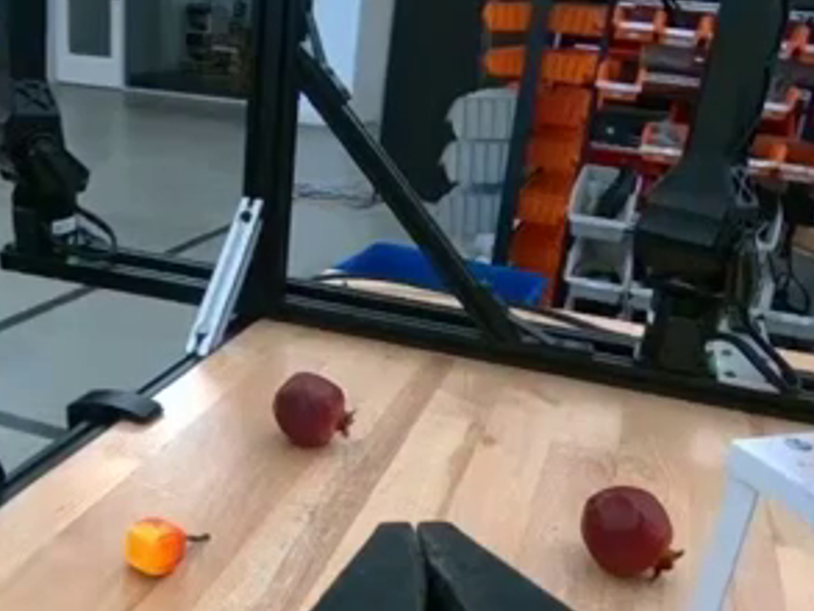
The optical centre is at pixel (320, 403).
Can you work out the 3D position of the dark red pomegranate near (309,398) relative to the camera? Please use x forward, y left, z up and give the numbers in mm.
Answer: (589, 9, 6)
